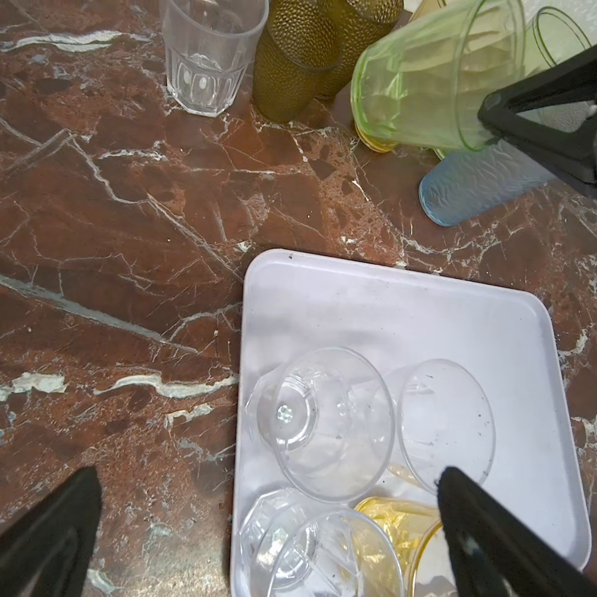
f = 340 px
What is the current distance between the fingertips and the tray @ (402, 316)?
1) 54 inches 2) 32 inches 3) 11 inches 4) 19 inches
3) 11 inches
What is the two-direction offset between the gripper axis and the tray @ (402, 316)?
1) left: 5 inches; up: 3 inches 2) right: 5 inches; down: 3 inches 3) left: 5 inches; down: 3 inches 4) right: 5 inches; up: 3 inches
2) right: 5 inches; down: 3 inches
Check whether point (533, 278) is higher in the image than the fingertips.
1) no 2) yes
2) yes
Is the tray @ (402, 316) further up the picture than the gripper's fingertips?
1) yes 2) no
1) yes
